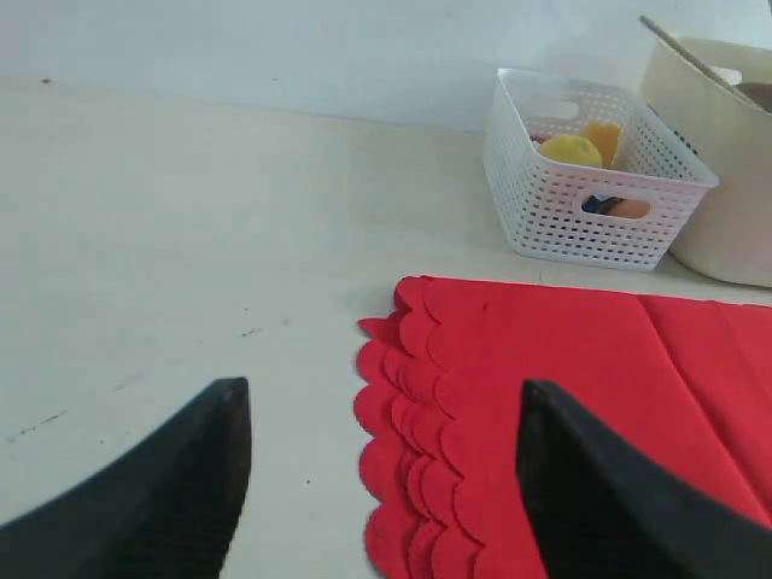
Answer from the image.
Operator: What's the fingertip-to-target distance if the target is the red cloth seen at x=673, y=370? Reply in plain English.
Robot: Close to 33 cm.
